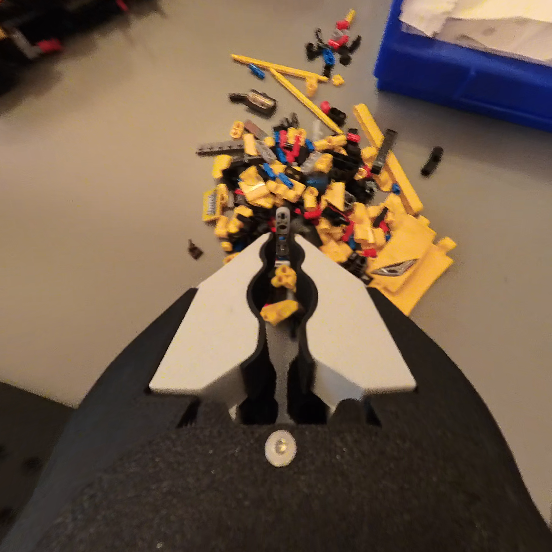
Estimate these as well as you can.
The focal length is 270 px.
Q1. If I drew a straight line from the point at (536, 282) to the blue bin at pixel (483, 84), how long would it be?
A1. 14.6 centimeters

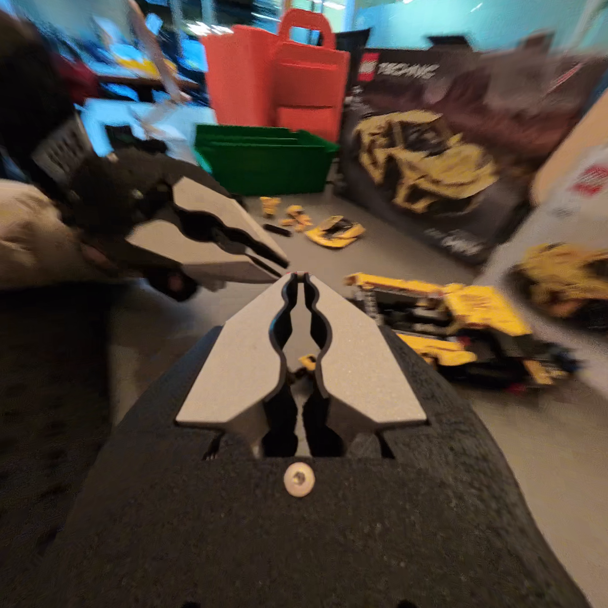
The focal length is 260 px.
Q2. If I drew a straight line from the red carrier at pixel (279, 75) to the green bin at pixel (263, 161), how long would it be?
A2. 27.6 centimeters

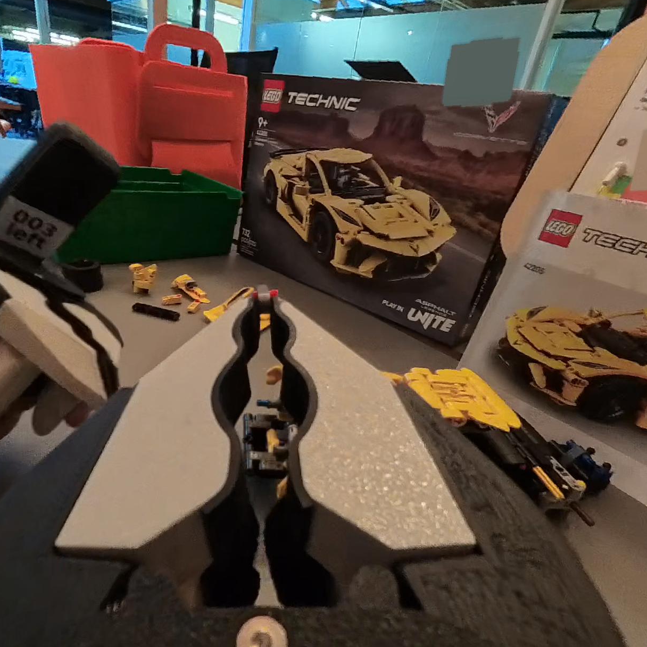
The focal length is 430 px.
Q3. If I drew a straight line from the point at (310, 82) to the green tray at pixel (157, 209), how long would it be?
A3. 26.2 centimeters

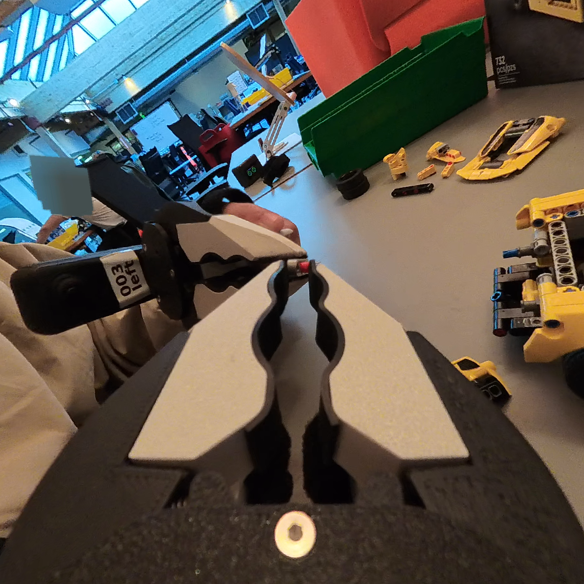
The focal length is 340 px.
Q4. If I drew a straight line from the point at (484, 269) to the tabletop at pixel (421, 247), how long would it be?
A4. 7.5 centimeters

